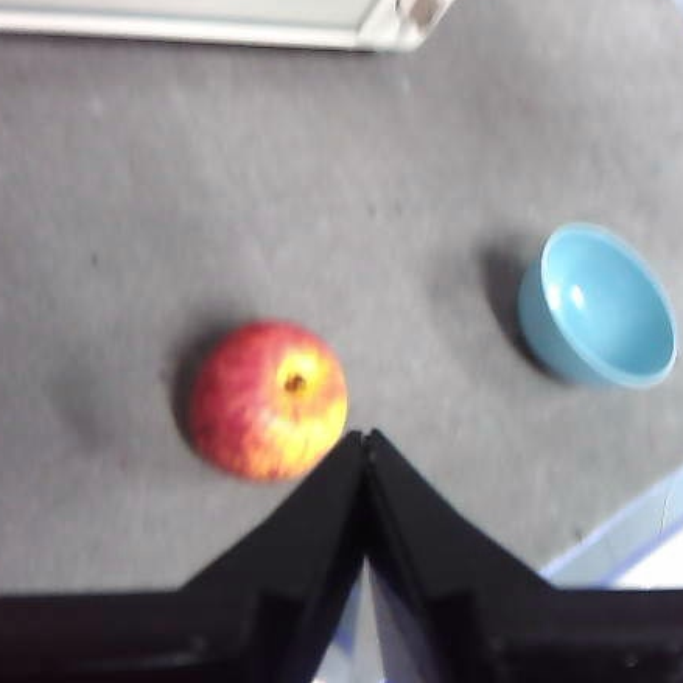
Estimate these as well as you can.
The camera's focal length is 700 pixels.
Q1. Measure how far the apple at x=266, y=400 is from the gripper's fingertips. No need to be exact.
A1. Approximately 223 millimetres

Q2. How far sideways must you move the gripper to be aligned with the bowl at x=601, y=305? No need to be exact.
A2. 178 millimetres to the right

Q3. Along the approach axis, how far is the bowl at x=601, y=305 ahead of the jaws? No need to be exact.
A3. Approximately 394 millimetres

